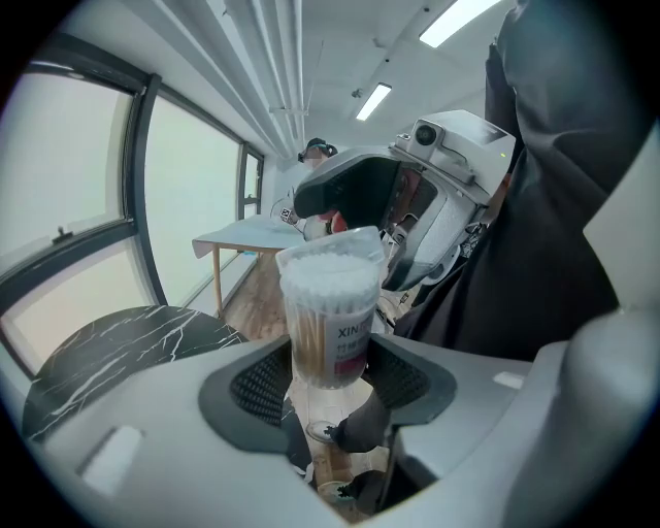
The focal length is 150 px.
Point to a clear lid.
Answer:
(331, 248)

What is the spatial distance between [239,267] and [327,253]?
85.68 inches

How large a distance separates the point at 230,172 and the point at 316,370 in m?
2.345

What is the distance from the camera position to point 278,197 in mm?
3292

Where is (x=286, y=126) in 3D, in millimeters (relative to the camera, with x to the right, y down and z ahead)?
(-585, -1831, 1712)

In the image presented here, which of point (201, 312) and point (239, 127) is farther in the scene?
point (239, 127)

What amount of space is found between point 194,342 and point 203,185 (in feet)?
5.114

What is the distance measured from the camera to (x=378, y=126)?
3.183 m

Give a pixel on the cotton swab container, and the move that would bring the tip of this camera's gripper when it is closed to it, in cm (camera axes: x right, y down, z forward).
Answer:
(328,308), offset (-0.8, -3.2, -4.4)

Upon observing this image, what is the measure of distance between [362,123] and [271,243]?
4156mm

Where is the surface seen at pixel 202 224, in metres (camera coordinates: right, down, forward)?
(-1.265, -0.351, 1.290)

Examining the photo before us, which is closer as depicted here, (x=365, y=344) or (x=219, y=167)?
(x=365, y=344)

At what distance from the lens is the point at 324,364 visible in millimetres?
78

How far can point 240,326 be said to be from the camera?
3.921 feet

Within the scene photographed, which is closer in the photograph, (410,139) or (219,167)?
(410,139)

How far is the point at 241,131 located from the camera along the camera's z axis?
1374 millimetres

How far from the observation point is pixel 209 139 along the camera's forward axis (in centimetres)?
107.2

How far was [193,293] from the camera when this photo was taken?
1.209 metres

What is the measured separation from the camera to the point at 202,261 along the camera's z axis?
1365mm
